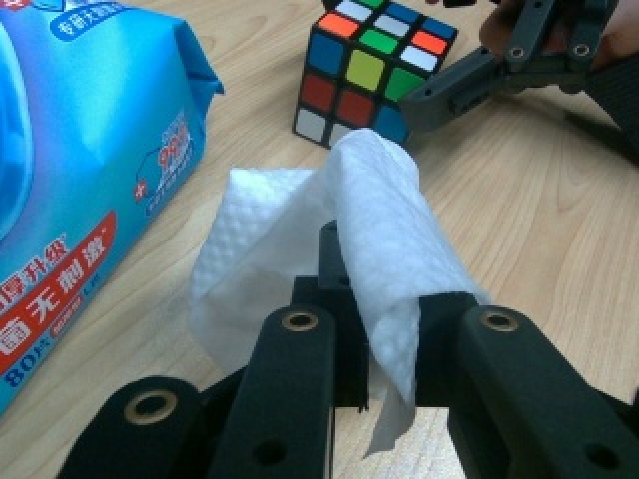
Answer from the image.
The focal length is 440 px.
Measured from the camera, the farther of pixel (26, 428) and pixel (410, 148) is pixel (410, 148).
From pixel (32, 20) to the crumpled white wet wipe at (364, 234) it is 10 centimetres.
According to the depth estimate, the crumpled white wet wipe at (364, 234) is 8 centimetres from the camera.
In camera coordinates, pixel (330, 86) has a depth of 20 centimetres.
